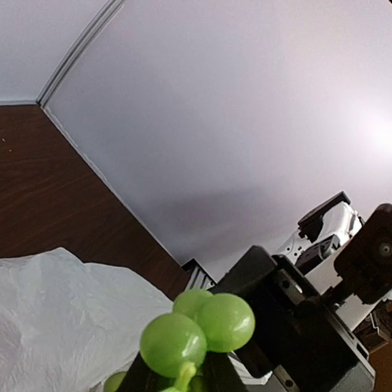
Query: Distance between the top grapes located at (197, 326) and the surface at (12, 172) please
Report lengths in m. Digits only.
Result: 0.582
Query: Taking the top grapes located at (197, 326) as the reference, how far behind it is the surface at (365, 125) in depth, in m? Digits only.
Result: 0.540
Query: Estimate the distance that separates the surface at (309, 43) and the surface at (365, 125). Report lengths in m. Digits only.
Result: 0.250
